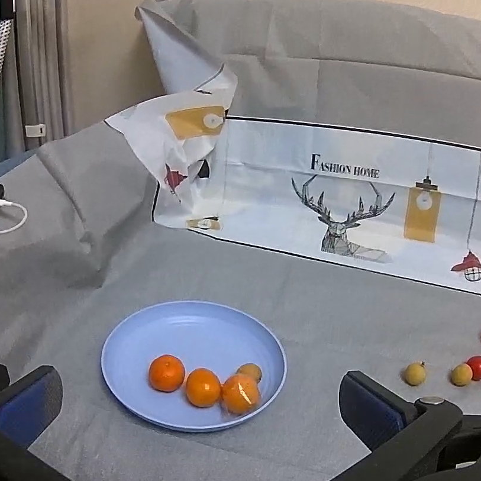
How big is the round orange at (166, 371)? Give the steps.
Real span: about 3.8 cm
Opposite edges: (166, 355), (166, 391)
Apparent span = 391 - 355 = 36 px
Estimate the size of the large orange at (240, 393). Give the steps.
Real span: about 3.8 cm
Opposite edges: (223, 404), (256, 383)
Apparent span = sqrt((256 - 223)^2 + (404 - 383)^2) = 39 px
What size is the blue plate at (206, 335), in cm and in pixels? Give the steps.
Real span: about 19.5 cm
Opposite edges: (101, 366), (286, 366)
Apparent span = 286 - 101 = 185 px
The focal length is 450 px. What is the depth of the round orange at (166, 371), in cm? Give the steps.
Depth = focal length * real span / apparent span = 450 * 3.8 / 36 = 47.5 cm
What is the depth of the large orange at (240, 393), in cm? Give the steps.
Depth = focal length * real span / apparent span = 450 * 3.8 / 39 = 43.8 cm
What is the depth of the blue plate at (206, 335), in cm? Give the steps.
Depth = focal length * real span / apparent span = 450 * 19.5 / 185 = 47.4 cm
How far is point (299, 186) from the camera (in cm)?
80.2
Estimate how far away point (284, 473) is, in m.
0.364
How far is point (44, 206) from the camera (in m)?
0.513
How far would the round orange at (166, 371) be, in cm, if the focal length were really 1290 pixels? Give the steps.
Depth = focal length * real span / apparent span = 1290 * 3.8 / 36 = 136.2 cm
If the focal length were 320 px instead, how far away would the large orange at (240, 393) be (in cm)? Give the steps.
Depth = focal length * real span / apparent span = 320 * 3.8 / 39 = 31.2 cm
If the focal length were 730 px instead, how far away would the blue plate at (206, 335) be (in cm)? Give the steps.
Depth = focal length * real span / apparent span = 730 * 19.5 / 185 = 76.9 cm
